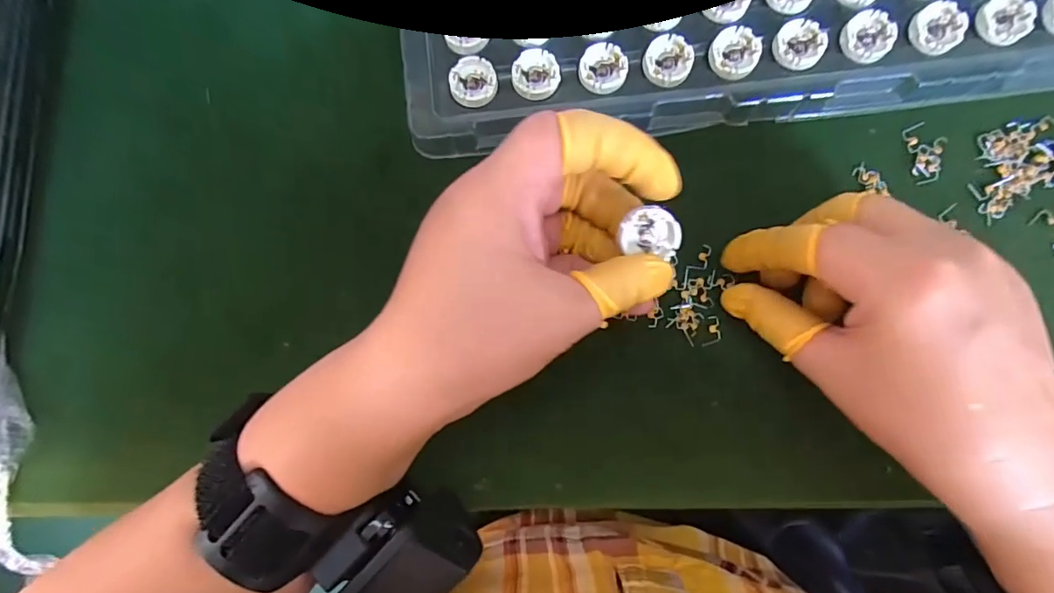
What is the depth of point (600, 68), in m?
0.236
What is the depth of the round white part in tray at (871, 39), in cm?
23.4
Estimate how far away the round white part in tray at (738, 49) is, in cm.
23.6
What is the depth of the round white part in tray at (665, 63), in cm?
23.8
